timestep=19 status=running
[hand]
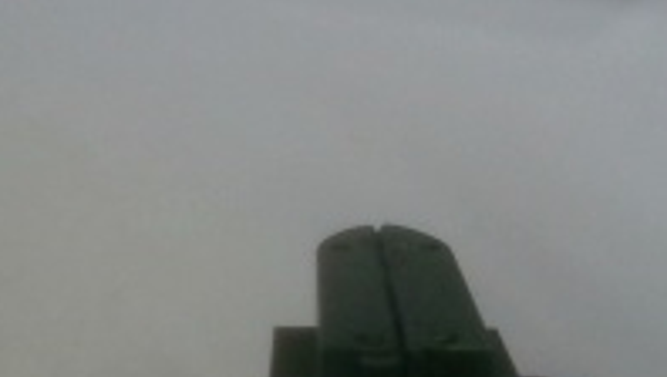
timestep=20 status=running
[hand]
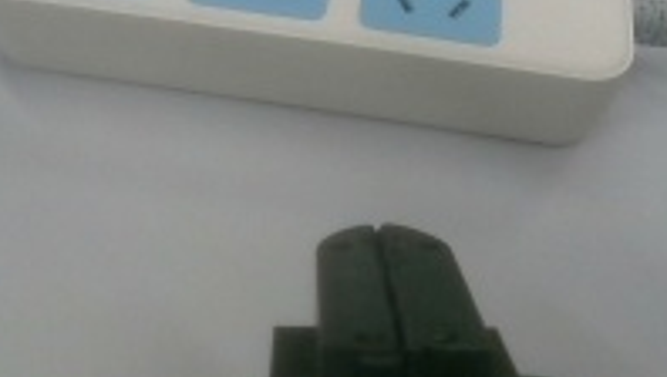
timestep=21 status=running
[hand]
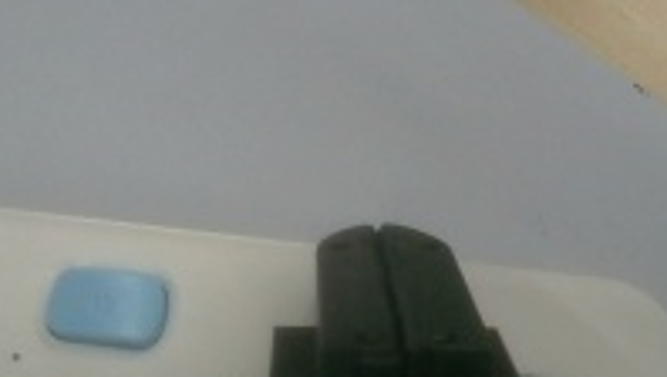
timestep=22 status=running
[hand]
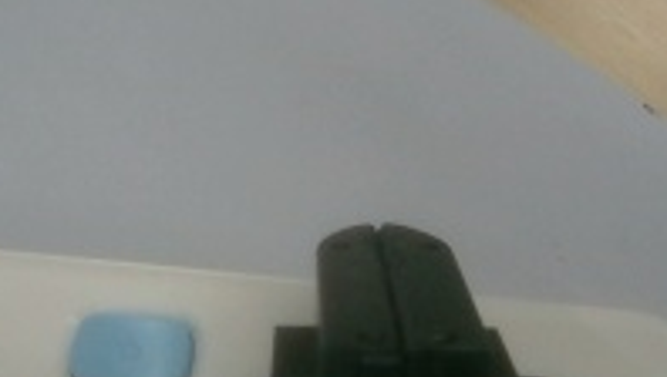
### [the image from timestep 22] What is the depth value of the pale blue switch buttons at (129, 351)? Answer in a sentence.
The camera is 10.9 cm from the pale blue switch buttons at (129, 351).

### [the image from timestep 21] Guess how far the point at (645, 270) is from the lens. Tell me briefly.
Estimated at 15.9 cm.

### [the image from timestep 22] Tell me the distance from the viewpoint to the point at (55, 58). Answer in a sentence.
The point at (55, 58) sits about 17.2 cm away.

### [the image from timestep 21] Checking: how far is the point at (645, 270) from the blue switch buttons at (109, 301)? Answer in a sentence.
It's about 11.3 cm.

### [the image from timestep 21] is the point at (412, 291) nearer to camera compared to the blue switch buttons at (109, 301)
yes

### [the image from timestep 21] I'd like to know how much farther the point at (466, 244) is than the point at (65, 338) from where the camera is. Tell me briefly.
4.8 cm, approximately.

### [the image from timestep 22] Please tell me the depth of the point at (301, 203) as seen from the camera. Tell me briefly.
Somewhere near 16.1 cm.

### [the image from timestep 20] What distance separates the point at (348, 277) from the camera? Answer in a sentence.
The point at (348, 277) sits about 9.5 cm away.

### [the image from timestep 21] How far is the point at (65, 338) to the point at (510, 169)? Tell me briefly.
Around 10.3 cm, point to point.

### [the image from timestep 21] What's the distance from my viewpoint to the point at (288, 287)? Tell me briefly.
Depth: 11.9 cm.

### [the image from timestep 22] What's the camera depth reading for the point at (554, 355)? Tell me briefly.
Roughly 11.8 cm.

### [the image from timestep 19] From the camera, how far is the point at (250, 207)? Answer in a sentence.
It's 19.7 cm away.

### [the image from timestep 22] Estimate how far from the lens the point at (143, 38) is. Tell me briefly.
Maybe 17.7 cm.

